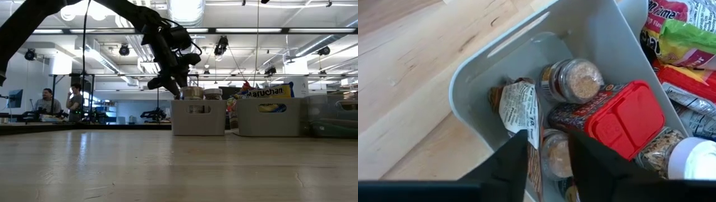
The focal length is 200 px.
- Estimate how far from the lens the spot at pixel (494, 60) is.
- About 7.3 inches.
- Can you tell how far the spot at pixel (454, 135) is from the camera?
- About 7.3 inches.
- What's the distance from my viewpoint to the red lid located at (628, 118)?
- About 5.9 inches.
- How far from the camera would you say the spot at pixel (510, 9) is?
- About 8.0 inches.
